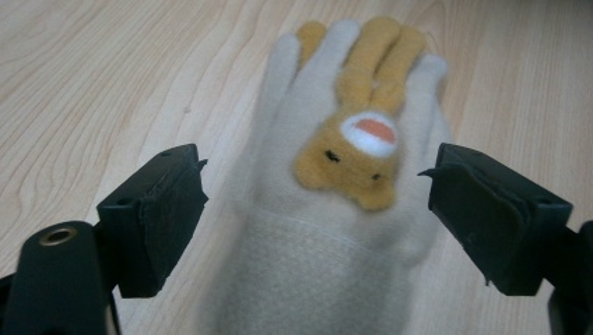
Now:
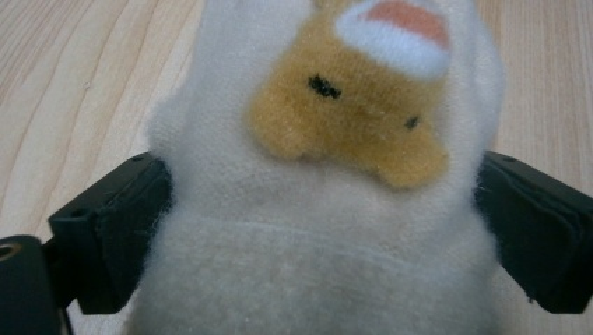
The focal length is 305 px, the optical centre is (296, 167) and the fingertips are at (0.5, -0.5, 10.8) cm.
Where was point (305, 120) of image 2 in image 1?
[322, 170]
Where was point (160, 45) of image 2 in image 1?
[235, 88]
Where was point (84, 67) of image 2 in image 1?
[185, 96]
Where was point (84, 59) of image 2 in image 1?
[185, 90]
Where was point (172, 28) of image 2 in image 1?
[244, 78]
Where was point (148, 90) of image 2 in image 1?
[226, 117]
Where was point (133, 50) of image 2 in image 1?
[217, 89]
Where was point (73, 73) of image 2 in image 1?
[178, 99]
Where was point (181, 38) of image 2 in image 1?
[248, 86]
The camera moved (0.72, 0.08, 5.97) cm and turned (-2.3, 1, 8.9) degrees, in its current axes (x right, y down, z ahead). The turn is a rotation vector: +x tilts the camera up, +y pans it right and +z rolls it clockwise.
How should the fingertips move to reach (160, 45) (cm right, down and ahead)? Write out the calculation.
Same point in image 1: (235, 88)
Lens distortion: small
With the camera's turn undone = (235, 88) rotated by (2.3, -1, -8.9) degrees = (216, 86)
Shift in x = 216 - 160 = 56 px
Pixels from centre = 216 - 296 = -80 px
Depth = (focal length * move right - pixels from centre * move ahead) / shift = (305 * 0.72 - (-80) * 5.97) / 56 = (219.6 - (-477.6)) / 56 = 697.2 / 56 = 12.5 cm
Right of the camera ≈ -5.7 cm
Down from the camera ≈ -5.1 cm
Offset = (right, down, depth) - fingertips = (-5.7, -5.1, 12.5) - (0.5, -0.5, 10.8) = (-6.2, -4.6, 1.7) cm
Would closing now pinch that exact spot? no
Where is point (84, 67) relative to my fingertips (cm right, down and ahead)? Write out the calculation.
Same point in image 1: (185, 96)
Lens distortion: small
With the camera's turn undone = (185, 96) rotated by (2.3, -1, -8.9) degrees = (167, 101)
Shift in x = 167 - 84 = 83 px
Pixels from centre = 167 - 296 = -129 px
Depth = (focal length * move right - pixels from centre * move ahead) / shift = (305 * 0.72 - (-129) * 5.97) / 83 = (219.6 - (-770.13)) / 83 = 989.73 / 83 = 11.9 cm
Right of the camera ≈ -8.4 cm
Down from the camera ≈ -4.0 cm
Offset = (right, down, depth) - fingertips = (-8.4, -4.0, 11.9) - (0.5, -0.5, 10.8) = (-8.9, -3.5, 1.1) cm
Would closing now pinch that exact spot? no
